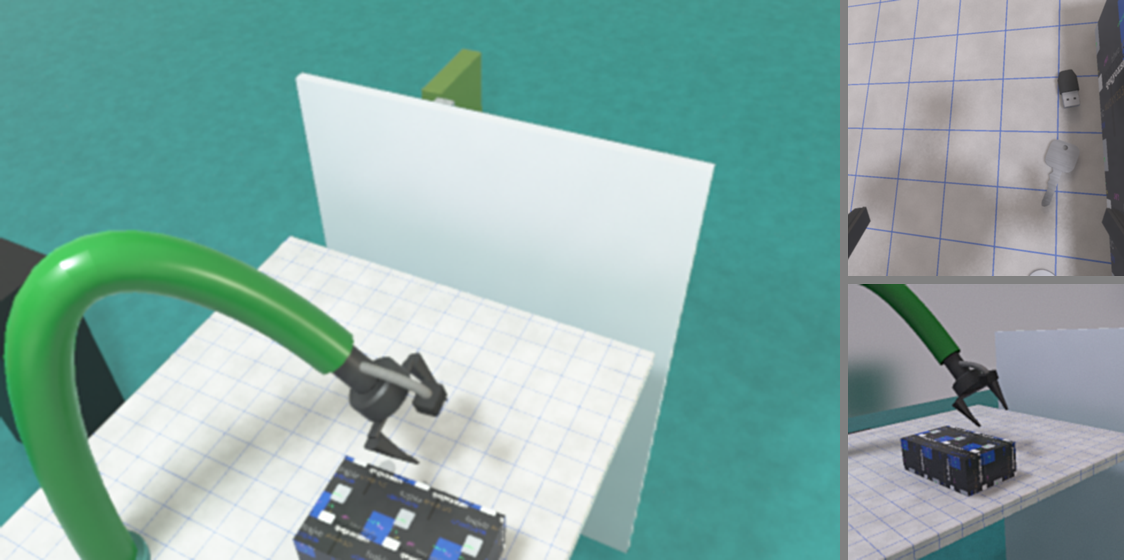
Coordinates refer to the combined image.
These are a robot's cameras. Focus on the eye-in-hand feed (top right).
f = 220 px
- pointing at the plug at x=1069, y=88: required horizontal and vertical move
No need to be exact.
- Adjust 65 mm right and 23 mm up.
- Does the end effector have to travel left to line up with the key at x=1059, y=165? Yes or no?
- No
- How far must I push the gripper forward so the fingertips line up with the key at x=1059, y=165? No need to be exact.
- Approx. 80 mm.
